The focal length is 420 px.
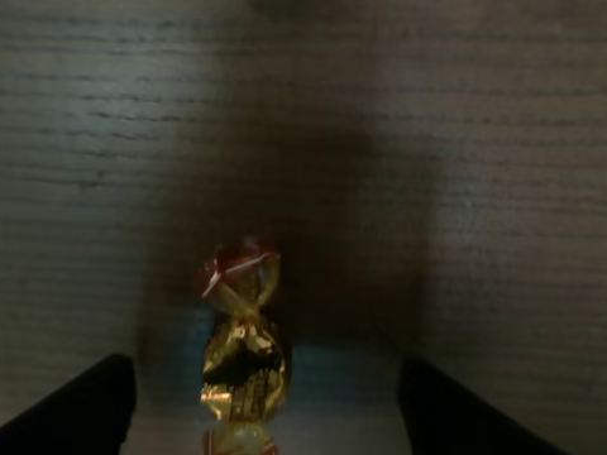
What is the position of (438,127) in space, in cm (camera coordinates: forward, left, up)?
(8.9, -2.8, 2.1)

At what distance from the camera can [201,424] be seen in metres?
0.105

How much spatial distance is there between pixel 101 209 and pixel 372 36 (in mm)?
67

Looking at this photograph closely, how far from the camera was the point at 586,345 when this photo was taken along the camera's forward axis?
107mm

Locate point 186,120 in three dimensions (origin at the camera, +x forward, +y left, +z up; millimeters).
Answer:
(84, 24, 22)

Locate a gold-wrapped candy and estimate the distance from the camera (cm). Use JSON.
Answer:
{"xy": [244, 360], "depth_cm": 8.1}

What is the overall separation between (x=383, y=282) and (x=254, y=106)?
0.049 metres

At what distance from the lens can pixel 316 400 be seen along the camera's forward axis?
10.6 cm

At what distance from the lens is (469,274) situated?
3.90 inches

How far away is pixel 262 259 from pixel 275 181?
0.056ft

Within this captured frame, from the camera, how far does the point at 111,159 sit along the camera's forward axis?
0.281 feet

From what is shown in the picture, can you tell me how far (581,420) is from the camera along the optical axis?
11.4 cm

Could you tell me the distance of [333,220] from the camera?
0.304 feet

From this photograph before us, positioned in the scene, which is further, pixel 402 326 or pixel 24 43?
pixel 402 326

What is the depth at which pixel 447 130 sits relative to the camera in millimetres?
89

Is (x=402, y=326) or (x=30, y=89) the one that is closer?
(x=30, y=89)

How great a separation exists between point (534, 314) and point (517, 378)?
19 millimetres
